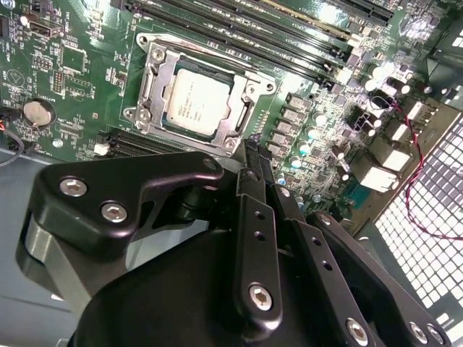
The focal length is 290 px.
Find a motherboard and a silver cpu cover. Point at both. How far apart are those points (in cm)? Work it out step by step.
Motherboard: at (106, 79), depth ~ 20.9 cm
Silver cpu cover: at (197, 110), depth ~ 21.2 cm
Gap across the image ~ 7.0 cm
Depth gap = 21.2 - 20.9 = 0.3 cm
Distance = sqrt(gap across the image**2 + depth gap**2) = sqrt(7.0**2 + 0.3**2) = 7.0 cm
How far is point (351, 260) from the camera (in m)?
0.10
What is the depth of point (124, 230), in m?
0.07
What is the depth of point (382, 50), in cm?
19.7
